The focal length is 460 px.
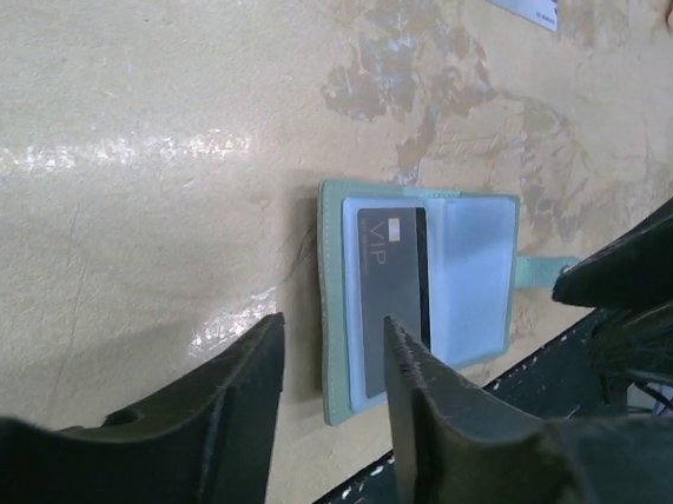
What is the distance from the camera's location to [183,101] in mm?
169

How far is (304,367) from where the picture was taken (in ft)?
0.68

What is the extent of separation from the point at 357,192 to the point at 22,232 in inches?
4.83

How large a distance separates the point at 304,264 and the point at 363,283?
0.03 m

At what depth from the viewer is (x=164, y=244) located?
16.9cm

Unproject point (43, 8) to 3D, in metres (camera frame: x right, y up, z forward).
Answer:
(-0.090, 0.075, 0.143)

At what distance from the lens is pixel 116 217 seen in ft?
0.52

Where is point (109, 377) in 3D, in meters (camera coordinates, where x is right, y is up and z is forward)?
(-0.078, -0.043, 0.160)

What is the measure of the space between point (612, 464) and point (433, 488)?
3.0cm

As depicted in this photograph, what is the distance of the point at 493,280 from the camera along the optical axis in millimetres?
268

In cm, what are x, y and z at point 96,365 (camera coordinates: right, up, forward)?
(-8.1, -3.8, 15.8)

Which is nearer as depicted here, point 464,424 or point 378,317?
point 464,424

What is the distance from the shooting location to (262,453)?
4.06 inches

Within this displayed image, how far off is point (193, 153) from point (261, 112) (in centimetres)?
3.4

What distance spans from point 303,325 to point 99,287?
8.4 centimetres

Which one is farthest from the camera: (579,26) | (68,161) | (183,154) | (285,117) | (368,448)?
(579,26)

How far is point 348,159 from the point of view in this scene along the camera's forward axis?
0.707ft

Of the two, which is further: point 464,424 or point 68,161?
point 68,161

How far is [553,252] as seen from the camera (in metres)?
0.33

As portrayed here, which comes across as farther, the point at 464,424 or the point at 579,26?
the point at 579,26

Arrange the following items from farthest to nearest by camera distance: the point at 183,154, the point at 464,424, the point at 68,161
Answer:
the point at 183,154, the point at 68,161, the point at 464,424

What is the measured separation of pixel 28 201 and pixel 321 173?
11.0 cm

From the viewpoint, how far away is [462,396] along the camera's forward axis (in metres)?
0.08
